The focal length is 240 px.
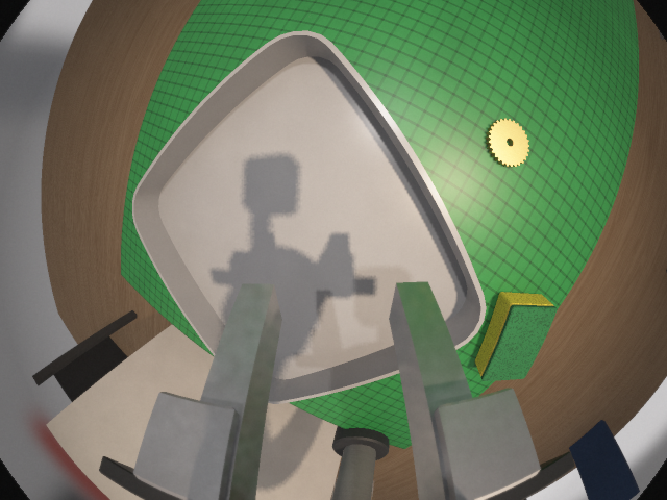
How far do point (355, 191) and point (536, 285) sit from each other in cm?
21.3

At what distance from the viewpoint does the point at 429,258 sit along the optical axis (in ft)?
0.686

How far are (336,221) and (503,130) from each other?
0.575 ft

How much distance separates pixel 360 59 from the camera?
174mm

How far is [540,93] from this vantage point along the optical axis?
14.1 cm

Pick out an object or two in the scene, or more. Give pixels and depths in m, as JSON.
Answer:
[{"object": "sponge", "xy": [514, 335], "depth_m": 0.178}, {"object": "tray", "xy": [302, 218], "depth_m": 0.224}, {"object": "gear", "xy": [500, 145], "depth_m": 0.163}]

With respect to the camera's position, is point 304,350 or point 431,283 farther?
point 304,350

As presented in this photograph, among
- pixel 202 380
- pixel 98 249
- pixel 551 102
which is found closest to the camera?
pixel 551 102

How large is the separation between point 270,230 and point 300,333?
11.8 centimetres

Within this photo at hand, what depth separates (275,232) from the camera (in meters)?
0.233

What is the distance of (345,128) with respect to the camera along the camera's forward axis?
19.3cm

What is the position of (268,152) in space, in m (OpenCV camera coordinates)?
(-0.061, -0.092, 0.213)

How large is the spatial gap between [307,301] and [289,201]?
10.2 cm

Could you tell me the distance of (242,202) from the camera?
9.14 inches

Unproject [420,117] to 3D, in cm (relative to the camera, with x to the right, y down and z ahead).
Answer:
(7.5, -11.4, 18.0)

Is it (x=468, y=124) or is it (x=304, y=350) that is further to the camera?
(x=304, y=350)

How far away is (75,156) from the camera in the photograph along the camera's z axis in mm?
1266

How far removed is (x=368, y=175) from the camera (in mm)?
201
